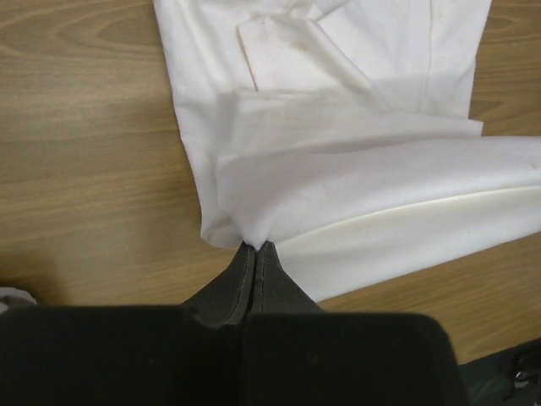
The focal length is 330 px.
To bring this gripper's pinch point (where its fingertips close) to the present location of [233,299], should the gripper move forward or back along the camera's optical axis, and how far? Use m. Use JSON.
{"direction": "back", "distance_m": 0.067}

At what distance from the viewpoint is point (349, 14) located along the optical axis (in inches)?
9.99

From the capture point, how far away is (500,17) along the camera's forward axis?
305mm

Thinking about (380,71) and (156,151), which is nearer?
(156,151)

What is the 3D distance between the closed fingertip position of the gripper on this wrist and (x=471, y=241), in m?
0.115

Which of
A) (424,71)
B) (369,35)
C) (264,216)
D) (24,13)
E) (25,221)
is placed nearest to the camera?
(264,216)

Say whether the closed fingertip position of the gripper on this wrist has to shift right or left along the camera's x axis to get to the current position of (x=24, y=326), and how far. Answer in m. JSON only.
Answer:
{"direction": "left", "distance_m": 0.018}

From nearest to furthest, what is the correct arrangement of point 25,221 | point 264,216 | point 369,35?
point 264,216 < point 25,221 < point 369,35

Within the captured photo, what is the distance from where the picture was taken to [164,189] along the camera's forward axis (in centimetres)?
25.7

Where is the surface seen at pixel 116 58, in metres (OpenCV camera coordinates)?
(-0.107, -0.101, 0.224)

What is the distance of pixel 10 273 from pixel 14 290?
0.067 feet

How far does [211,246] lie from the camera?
0.282m

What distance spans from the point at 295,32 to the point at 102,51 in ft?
0.444

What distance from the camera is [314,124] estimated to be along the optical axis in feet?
0.853

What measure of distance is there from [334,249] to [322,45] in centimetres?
16.6

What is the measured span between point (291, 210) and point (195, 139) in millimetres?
131

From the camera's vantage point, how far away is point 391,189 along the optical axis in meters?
0.157

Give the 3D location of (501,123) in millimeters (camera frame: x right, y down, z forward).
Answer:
(237, -86, 339)

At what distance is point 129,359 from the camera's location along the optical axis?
31 mm

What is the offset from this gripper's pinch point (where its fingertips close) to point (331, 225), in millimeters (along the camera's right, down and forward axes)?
(34, -10, 7)

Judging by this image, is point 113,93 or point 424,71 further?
point 424,71

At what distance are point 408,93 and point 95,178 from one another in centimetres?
26.4

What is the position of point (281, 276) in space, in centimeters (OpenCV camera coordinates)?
(0.3, 2.1, 10.1)

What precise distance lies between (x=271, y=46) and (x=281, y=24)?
0.052 feet

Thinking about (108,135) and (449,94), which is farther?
(449,94)

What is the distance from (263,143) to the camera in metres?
0.251

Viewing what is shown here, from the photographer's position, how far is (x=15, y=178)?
22.6 centimetres
